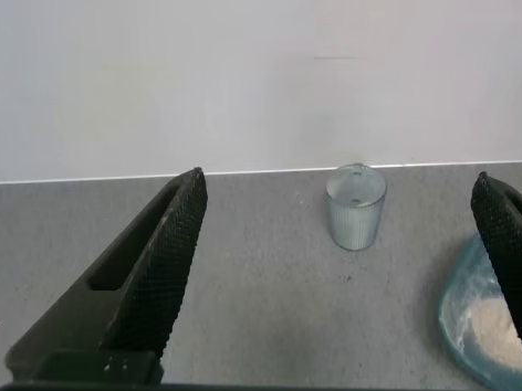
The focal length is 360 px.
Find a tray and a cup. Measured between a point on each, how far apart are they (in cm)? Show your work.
Tray: pixel (455, 304), depth ≈ 43.2 cm
Cup: pixel (355, 207), depth ≈ 46.0 cm
Gap across the image ≈ 16.6 cm
Depth gap = 46.0 − 43.2 = 2.8 cm
Straight-line distance = √(gap across the image² + depth gap²) = √(16.6² + 2.8²) = 16.8 cm
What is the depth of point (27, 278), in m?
0.55
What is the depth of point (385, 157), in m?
0.65
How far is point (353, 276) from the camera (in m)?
0.51
